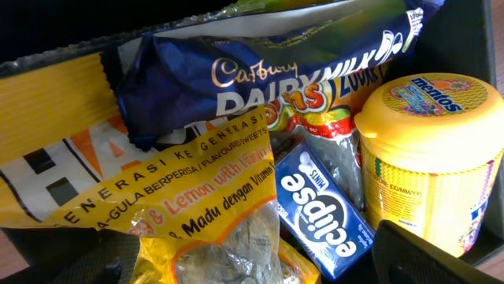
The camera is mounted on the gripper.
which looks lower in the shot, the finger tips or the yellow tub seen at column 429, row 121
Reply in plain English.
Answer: In the shot, the finger tips appear lower than the yellow tub seen at column 429, row 121.
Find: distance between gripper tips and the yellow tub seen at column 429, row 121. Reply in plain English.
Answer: About 8.1 centimeters from the yellow tub seen at column 429, row 121.
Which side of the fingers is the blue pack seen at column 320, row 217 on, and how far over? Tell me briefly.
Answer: About 3.6 centimeters right.
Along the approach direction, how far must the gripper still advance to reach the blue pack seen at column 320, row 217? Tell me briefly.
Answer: 3.3 centimeters more.
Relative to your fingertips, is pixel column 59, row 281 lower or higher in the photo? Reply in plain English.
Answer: In the photo, pixel column 59, row 281 appears lower than the fingertips.
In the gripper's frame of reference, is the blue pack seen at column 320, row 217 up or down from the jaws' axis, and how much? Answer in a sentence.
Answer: The up/down move of the end effector in its own frame that lines it up with the blue pack seen at column 320, row 217 is 2.2 centimeters down.
